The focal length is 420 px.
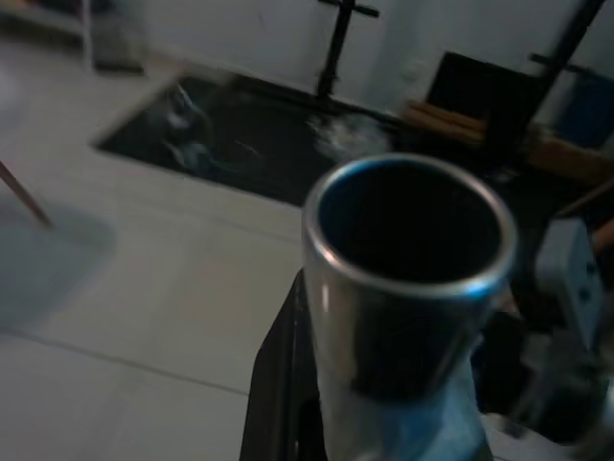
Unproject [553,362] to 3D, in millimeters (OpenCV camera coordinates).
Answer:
(144, 77, 240)

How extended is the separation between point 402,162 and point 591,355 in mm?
244

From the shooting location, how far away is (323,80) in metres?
1.485

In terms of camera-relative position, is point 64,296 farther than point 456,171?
Yes

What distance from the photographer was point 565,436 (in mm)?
252

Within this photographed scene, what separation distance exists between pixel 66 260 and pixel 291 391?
98.6 centimetres

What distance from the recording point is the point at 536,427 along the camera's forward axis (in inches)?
10.05

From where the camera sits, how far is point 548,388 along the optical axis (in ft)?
0.799

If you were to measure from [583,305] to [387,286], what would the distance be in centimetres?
22.4

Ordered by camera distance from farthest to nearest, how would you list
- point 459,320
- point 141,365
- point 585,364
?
point 141,365 → point 585,364 → point 459,320

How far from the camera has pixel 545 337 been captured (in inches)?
9.34

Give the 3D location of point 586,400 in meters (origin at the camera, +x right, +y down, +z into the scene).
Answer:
(0.165, 0.100, 0.241)

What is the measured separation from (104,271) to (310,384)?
0.947 meters

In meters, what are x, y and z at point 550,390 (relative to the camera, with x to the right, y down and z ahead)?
(0.145, 0.095, 0.244)

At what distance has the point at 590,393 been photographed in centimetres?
24.1

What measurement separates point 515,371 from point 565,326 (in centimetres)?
4.1

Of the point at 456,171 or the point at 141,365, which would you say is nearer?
the point at 456,171

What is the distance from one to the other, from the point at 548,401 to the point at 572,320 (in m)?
0.058

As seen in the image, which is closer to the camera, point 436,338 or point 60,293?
point 436,338

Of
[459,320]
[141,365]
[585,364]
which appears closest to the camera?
[459,320]

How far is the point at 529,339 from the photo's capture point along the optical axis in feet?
0.790

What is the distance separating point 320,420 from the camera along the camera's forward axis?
6.7 centimetres

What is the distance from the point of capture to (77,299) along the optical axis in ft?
2.841
